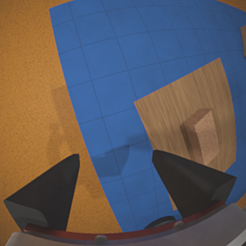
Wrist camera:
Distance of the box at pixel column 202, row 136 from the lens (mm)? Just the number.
190

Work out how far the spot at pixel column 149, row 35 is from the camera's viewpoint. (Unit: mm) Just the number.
174

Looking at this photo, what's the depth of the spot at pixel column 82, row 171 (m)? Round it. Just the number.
1.09

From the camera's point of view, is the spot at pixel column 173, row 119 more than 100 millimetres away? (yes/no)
Yes

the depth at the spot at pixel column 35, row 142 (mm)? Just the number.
962

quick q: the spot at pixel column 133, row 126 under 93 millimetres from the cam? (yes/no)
No

